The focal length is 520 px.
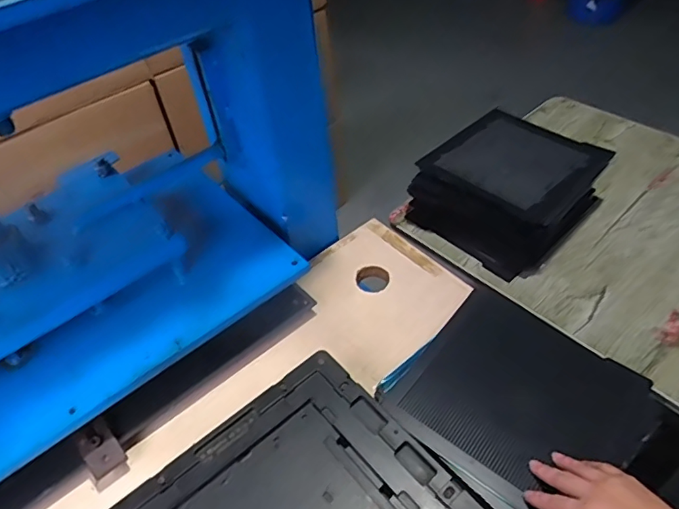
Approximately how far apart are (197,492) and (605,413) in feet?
1.587

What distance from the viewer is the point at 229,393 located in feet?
2.199

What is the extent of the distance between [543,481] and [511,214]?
40.3cm

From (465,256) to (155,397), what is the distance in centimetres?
54.3

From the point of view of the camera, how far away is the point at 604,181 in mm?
1009

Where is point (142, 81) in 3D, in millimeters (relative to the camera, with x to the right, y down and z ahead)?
(-483, -424, 1268)

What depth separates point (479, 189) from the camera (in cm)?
83.0

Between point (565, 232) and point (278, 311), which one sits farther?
point (565, 232)

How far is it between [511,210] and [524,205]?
0.064 ft

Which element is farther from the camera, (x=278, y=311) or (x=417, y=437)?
(x=278, y=311)

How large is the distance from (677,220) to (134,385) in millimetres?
912

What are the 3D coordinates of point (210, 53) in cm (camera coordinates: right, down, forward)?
(-15.4, -24.0, 61.6)

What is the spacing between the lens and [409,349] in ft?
2.339

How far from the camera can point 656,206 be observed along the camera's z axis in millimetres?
945

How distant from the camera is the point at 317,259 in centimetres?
83.8

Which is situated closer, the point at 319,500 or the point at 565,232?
the point at 319,500

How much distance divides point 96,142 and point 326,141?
88.7 centimetres

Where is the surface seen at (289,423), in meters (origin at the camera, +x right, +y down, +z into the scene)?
(-0.056, 0.189, 0.579)

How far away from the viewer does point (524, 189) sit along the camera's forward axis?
831 millimetres

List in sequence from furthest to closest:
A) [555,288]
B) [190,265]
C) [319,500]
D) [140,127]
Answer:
1. [140,127]
2. [555,288]
3. [190,265]
4. [319,500]

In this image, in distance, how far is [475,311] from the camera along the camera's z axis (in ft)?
2.247

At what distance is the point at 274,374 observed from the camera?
683 millimetres

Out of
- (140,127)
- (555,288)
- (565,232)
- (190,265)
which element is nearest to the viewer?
(190,265)
